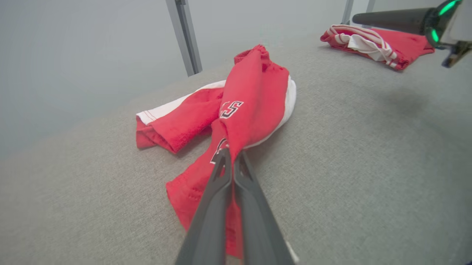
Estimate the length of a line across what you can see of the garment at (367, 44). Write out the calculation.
True size ≈ 20.3 cm
Opposite edges: (320, 37), (422, 54)
Size in the image = sqrt((422 - 320)^2 + (54 - 37)^2) = 103 px
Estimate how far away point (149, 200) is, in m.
0.179
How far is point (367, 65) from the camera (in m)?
0.341
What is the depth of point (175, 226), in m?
0.160
